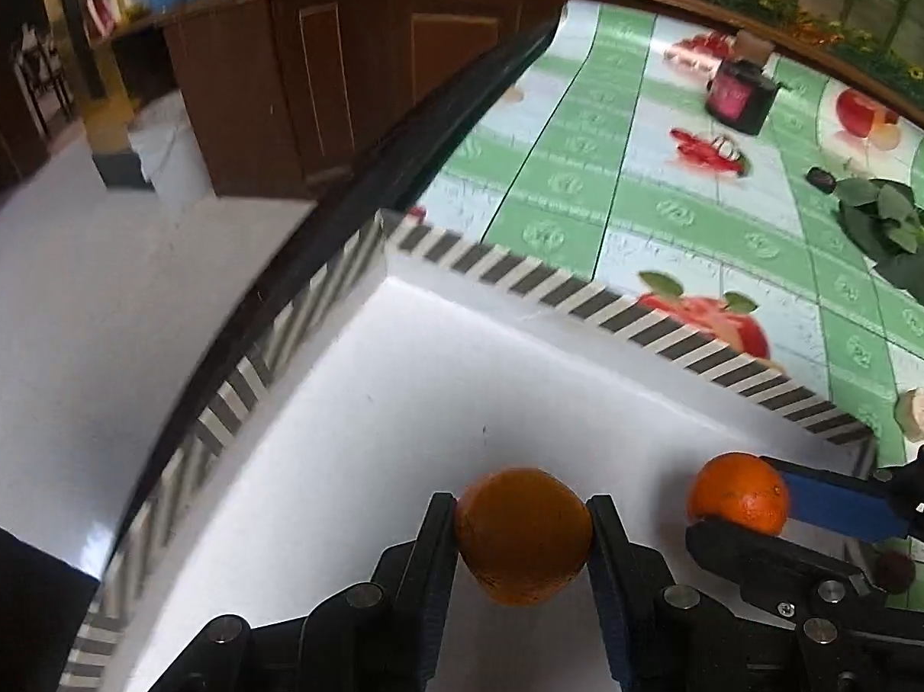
Does the white tray or the orange sit farther from the camera?
Answer: white tray
I need the width of the orange. Measure in m. Just the number.
Answer: 0.031
